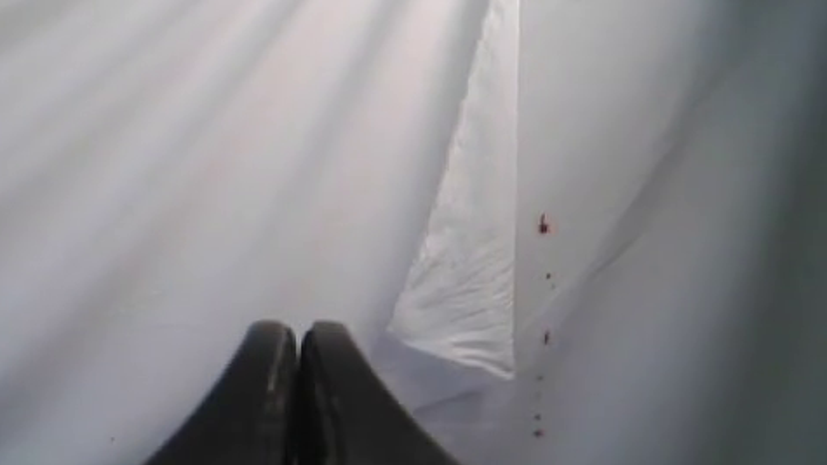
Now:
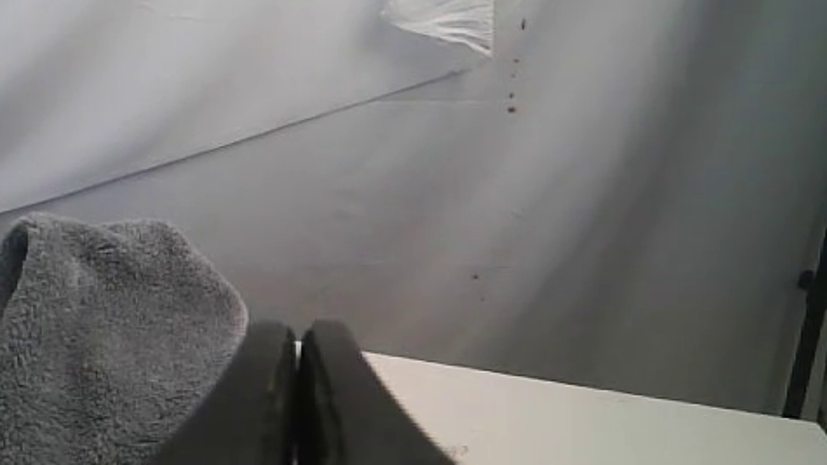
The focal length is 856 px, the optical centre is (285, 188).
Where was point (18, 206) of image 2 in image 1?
out of view
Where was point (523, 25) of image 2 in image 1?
[546, 337]
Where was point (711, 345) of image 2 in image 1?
out of view
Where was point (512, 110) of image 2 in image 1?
[539, 434]
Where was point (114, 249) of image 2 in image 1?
out of view
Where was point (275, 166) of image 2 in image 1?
out of view
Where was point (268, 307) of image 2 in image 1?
out of view
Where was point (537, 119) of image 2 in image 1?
[569, 445]
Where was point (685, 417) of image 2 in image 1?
out of view
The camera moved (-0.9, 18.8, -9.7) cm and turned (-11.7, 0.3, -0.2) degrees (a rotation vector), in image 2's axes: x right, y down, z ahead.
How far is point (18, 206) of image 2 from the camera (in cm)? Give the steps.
Same point in image 1: out of view, so can't triangulate
Depth by eye ≈ 126.7 cm
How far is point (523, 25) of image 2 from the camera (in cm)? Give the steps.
Same point in image 1: (546, 337)
Lens distortion: small
Corrected for the turn = (546, 337) rotated by (11.7, -0.3, 0.2) degrees = (537, 162)
Parallax in y = 162 - 25 = 137 px
Pixels from centre = 162 - 188 = -26 px
Depth = (focal length × move down - pixels from centre × move ahead) / parallax = (856 × 18.8 - (-26) × (-9.7)) / 137 = (16092.8 - 252.2) / 137 = 15840.6 / 137 = 115.6 cm
